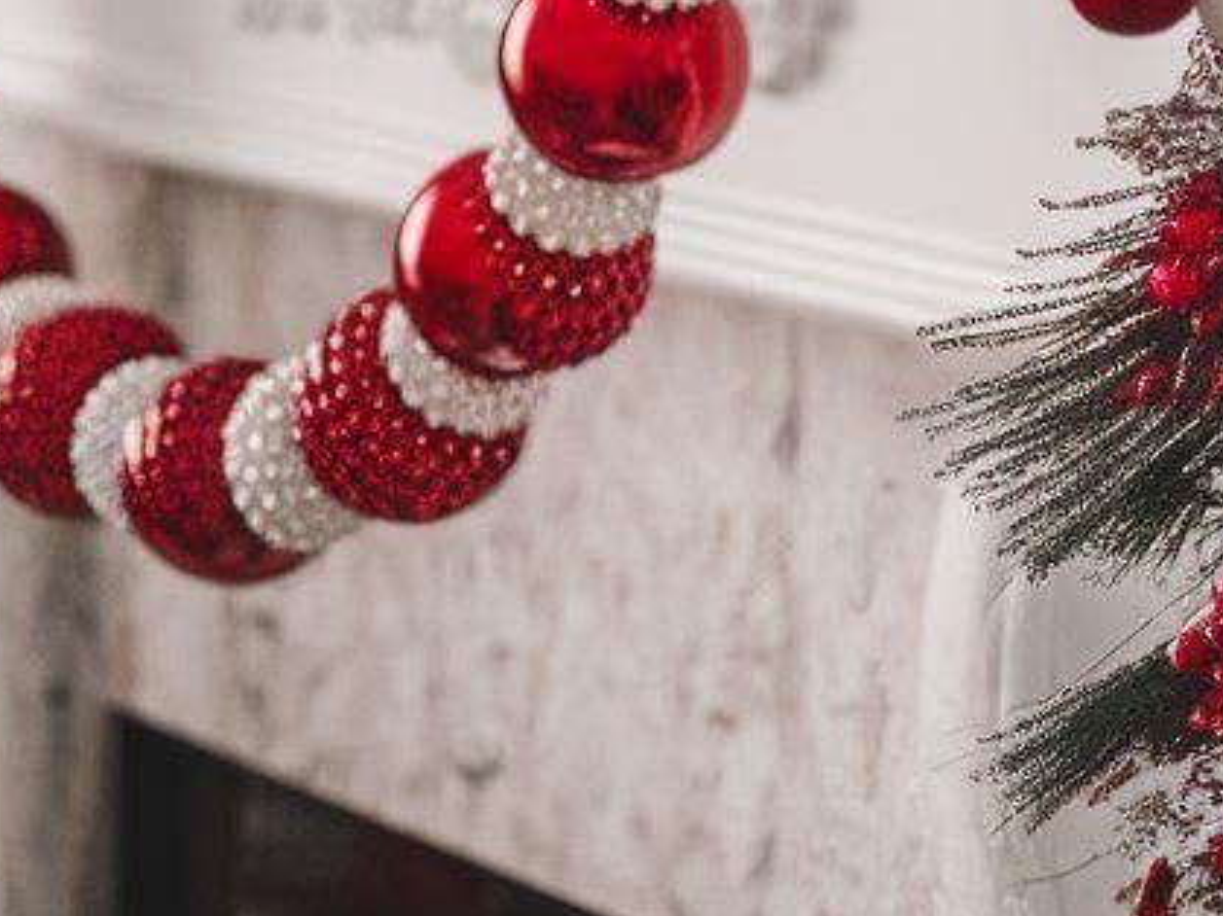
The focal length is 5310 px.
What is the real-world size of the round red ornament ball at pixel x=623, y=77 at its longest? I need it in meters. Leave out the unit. 0.06
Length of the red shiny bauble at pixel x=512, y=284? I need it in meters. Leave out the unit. 0.06
